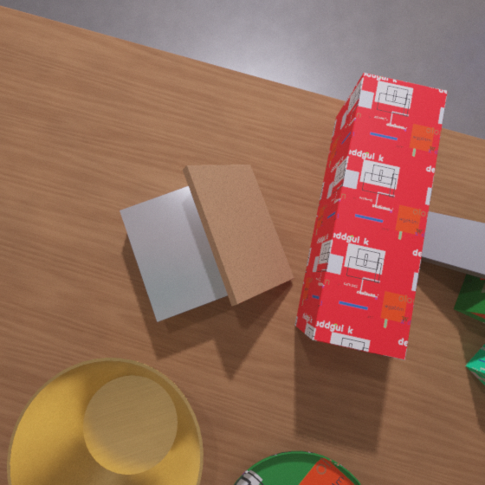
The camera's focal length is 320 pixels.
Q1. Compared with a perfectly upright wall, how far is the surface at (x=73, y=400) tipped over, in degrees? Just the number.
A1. 30

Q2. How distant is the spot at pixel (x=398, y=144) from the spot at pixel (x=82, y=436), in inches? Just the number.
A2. 16

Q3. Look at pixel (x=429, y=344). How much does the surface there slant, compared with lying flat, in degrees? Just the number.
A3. 0

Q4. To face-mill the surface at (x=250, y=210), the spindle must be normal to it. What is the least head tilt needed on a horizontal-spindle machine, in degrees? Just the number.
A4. 48

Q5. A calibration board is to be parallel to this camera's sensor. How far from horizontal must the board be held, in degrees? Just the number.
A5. 6

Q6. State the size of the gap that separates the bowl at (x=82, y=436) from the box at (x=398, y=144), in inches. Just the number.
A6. 5

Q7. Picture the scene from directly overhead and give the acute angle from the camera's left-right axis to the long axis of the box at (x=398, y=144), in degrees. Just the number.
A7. 78

